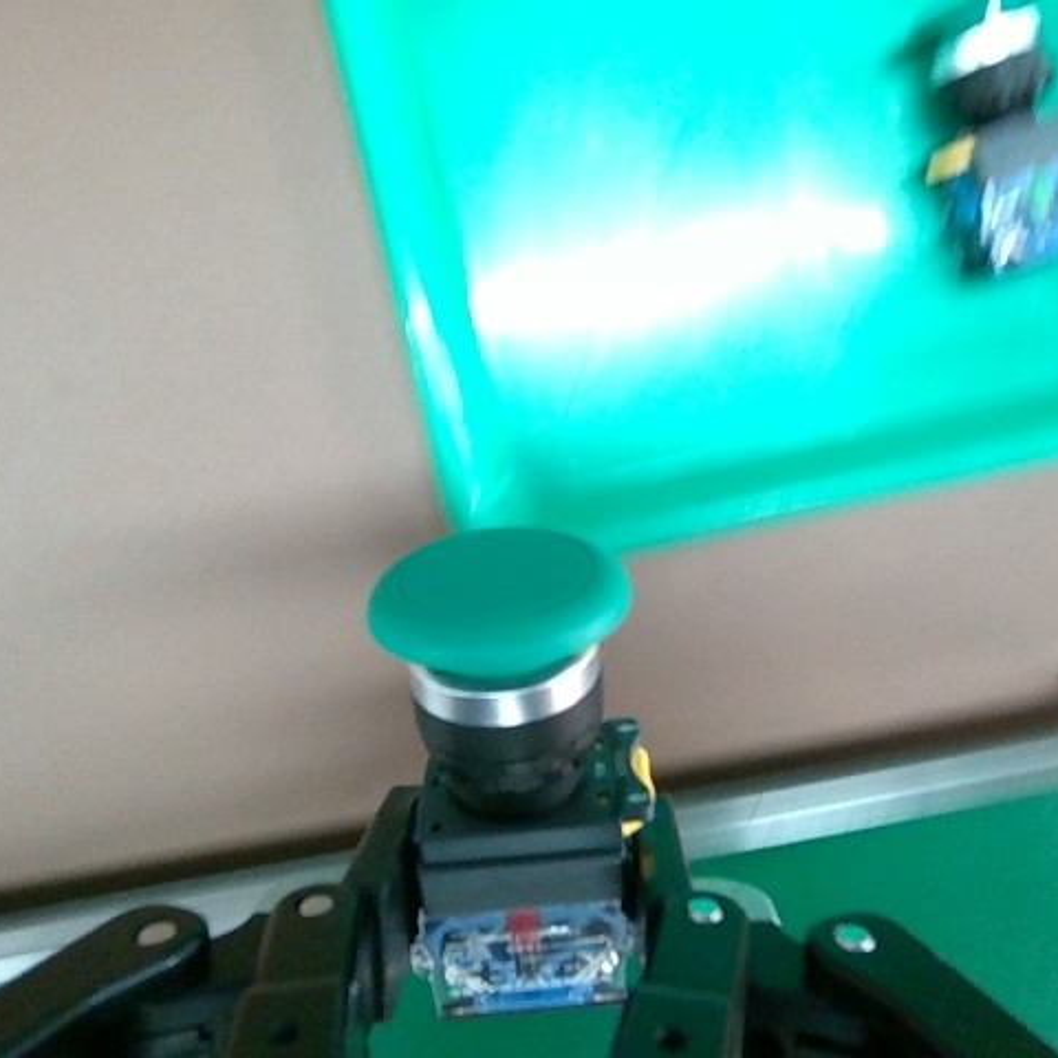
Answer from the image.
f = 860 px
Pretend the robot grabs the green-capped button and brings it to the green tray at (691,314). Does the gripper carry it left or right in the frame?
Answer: right
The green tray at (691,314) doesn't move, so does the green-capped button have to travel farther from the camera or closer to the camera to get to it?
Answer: farther
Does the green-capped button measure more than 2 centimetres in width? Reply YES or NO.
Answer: YES
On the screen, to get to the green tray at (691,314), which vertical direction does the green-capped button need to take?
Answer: up
